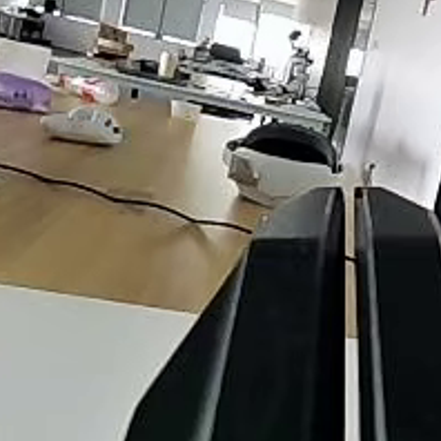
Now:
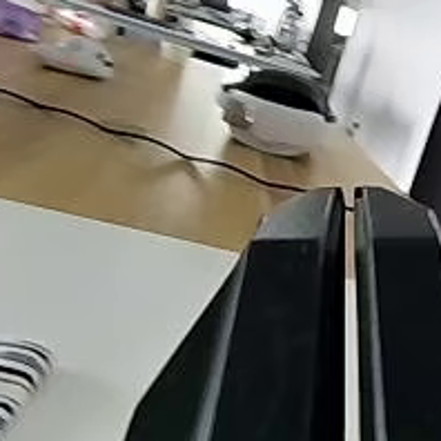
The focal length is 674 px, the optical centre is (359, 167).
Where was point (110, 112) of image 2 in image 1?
[117, 180]
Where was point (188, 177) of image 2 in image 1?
[195, 242]
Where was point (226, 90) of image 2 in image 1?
[232, 147]
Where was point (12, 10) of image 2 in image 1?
[22, 84]
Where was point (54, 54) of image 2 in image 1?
[63, 125]
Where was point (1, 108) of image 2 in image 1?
[8, 186]
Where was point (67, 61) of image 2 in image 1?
[76, 130]
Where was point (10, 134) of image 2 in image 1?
[15, 213]
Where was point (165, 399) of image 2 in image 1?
on the gripper
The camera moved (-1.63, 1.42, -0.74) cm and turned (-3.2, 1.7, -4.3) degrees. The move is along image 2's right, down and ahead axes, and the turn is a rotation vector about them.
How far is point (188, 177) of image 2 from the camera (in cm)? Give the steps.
Same point in image 1: (195, 242)
Lens distortion: small
Corrected for the turn = (195, 242) rotated by (3.2, -1.7, 4.3) degrees = (171, 191)
Disparity in x = 171 − 188 = -17 px
Pixels from centre = 171 − 359 = -188 px
Depth = (focal length × move right − pixels from centre × move ahead) / disparity = (674 × (-1.63) − (-188) × (-0.74)) / (-17) = (-1098.62 − 139.12) / (-17) = -1237.74 / (-17) = 72.8 cm
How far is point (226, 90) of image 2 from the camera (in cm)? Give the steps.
Same point in image 1: (232, 147)
Lens distortion: small
Corrected for the turn = (232, 147) rotated by (3.2, -1.7, 4.3) degrees = (214, 99)
Disparity in x = 214 − 226 = -12 px
Pixels from centre = 214 − 359 = -145 px
Depth = (focal length × move right − pixels from centre × move ahead) / disparity = (674 × (-1.63) − (-145) × (-0.74)) / (-12) = (-1098.62 − 107.3) / (-12) = -1205.92 / (-12) = 100.5 cm
